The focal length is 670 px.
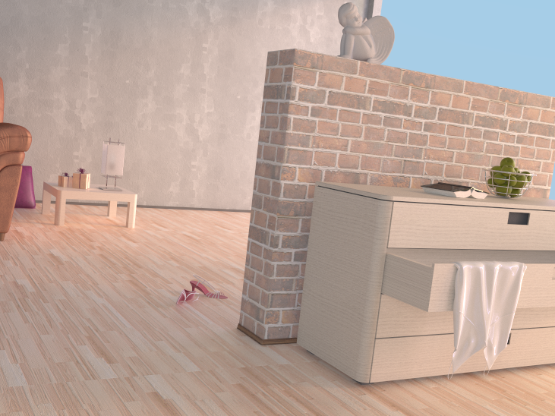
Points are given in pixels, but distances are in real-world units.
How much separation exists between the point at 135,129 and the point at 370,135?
3.66 m

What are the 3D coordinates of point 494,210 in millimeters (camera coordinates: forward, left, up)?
(2264, -730, -9)

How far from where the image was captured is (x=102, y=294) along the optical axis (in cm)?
289

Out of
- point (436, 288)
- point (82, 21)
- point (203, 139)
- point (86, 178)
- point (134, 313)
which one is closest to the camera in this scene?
point (436, 288)

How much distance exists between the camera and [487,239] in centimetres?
227

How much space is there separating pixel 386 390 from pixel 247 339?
59 centimetres

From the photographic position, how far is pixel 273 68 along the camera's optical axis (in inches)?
96.4

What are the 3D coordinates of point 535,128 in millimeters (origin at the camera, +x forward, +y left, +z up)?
(2958, -1131, 347)

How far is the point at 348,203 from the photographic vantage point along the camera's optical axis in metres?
2.19

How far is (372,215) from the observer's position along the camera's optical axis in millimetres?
2081

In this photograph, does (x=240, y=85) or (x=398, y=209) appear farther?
(x=240, y=85)

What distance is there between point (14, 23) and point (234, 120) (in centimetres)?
203

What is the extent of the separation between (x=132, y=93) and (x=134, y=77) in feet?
0.47

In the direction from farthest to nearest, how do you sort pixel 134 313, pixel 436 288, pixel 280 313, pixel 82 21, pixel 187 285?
pixel 82 21, pixel 187 285, pixel 134 313, pixel 280 313, pixel 436 288

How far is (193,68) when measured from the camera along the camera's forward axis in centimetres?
599

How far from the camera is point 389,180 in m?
2.61

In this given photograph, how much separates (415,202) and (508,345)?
27.9 inches

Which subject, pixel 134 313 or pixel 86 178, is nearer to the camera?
pixel 134 313

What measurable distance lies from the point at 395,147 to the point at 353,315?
76 cm

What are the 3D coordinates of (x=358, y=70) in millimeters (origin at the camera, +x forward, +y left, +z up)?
(2461, -296, 501)

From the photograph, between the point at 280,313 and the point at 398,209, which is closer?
the point at 398,209

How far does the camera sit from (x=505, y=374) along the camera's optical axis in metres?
2.40

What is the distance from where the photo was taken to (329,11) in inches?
259
